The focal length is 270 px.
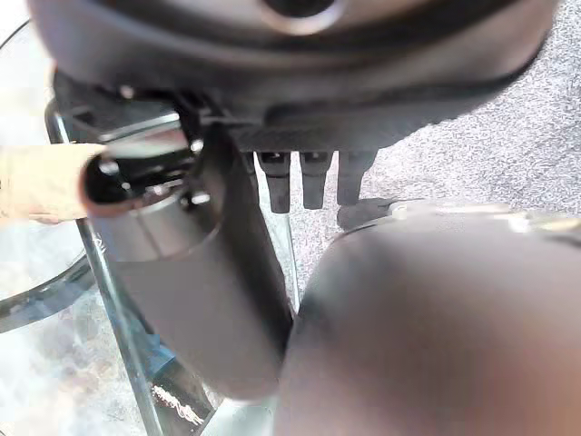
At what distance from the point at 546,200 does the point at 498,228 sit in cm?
55.2

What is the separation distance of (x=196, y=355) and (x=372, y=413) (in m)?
0.05

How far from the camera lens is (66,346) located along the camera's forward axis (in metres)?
0.68

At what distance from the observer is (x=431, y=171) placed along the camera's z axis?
1.914 feet

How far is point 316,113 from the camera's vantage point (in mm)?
63

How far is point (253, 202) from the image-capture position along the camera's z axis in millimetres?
73

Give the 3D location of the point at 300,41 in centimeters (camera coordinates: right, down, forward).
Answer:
(0.2, -3.2, 4.8)

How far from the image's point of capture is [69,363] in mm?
672

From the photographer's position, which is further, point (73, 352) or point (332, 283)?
point (73, 352)

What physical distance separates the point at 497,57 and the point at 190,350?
0.10 metres

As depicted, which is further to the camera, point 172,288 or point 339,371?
point 339,371

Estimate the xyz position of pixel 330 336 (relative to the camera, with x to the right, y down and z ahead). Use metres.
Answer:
(0.015, 0.039, 0.095)

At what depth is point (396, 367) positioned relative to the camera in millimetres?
86

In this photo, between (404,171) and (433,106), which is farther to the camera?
(404,171)

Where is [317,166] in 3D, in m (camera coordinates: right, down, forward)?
(0.012, -0.024, 0.112)

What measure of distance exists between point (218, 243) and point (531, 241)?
0.10 metres

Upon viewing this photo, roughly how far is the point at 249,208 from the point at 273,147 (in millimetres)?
21

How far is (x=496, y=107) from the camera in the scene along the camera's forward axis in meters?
0.55

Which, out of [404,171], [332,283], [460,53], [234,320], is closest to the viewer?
[460,53]

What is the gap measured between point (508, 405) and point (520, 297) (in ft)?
0.13

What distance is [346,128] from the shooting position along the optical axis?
0.07 meters

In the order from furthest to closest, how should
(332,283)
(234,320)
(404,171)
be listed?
(404,171), (332,283), (234,320)

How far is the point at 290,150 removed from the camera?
8.2cm
